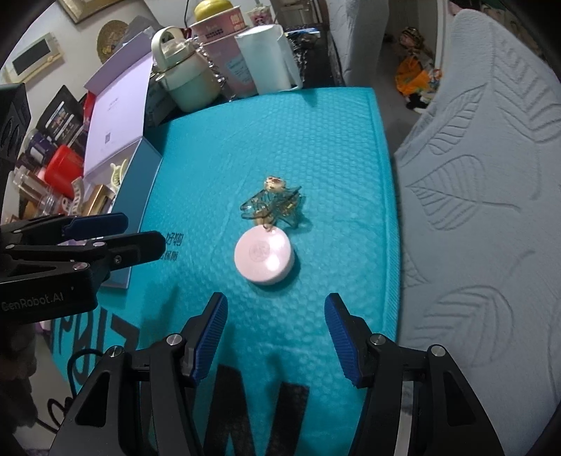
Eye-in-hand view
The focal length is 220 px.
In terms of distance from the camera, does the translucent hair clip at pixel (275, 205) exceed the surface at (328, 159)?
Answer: No.
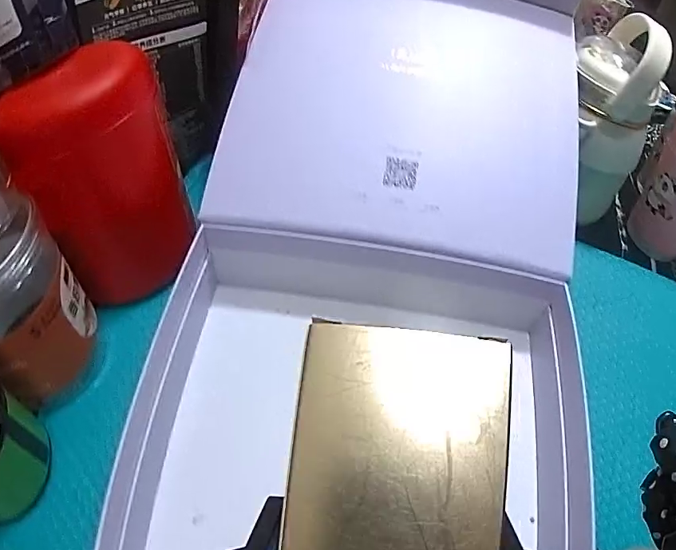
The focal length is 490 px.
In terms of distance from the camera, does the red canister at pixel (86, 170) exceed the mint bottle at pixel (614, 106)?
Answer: No.
